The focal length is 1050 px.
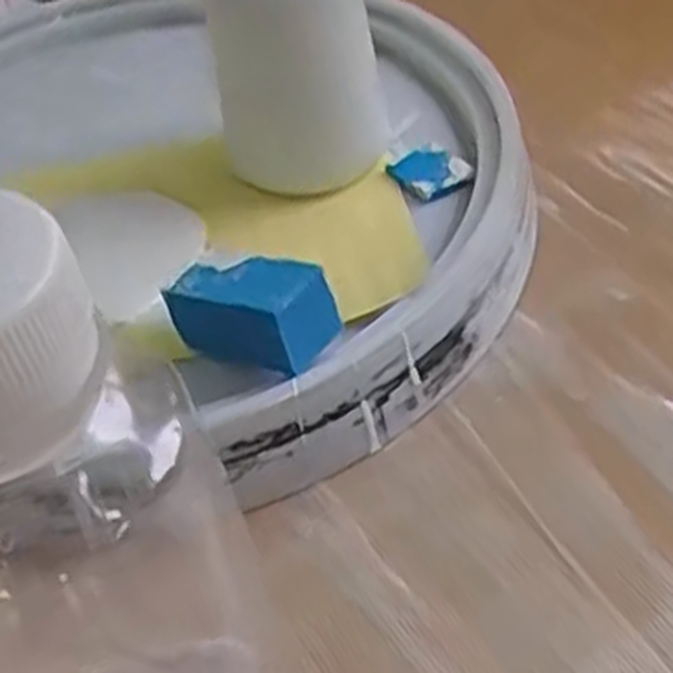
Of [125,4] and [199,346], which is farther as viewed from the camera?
[125,4]

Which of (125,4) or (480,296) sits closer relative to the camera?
(480,296)

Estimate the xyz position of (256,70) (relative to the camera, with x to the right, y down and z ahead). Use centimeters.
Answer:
(-2.8, -9.5, 36.9)

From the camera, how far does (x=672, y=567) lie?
0.975 ft

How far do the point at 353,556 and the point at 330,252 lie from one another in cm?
13.3

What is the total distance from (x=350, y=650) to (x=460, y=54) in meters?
0.244

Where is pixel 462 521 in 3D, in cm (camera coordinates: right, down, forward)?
(3.7, 5.5, 31.3)

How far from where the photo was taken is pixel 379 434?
1.093 feet

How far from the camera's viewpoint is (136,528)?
1.020 ft

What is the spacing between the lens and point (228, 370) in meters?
0.335

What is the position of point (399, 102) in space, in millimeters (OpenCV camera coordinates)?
(25, -94, 415)

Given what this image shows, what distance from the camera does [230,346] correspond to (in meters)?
0.330

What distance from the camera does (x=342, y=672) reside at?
0.285 meters

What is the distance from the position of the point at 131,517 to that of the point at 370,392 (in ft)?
0.261

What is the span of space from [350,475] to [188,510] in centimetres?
5.2

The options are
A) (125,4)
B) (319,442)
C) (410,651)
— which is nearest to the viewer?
(410,651)

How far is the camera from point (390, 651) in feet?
0.946

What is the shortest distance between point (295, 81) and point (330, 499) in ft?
0.490

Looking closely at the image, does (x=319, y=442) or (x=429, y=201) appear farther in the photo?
(x=429, y=201)

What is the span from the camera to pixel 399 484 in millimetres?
326

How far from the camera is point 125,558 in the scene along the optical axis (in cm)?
31.1

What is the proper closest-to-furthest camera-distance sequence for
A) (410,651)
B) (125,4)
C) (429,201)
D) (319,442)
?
1. (410,651)
2. (319,442)
3. (429,201)
4. (125,4)

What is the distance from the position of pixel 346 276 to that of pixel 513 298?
0.070m
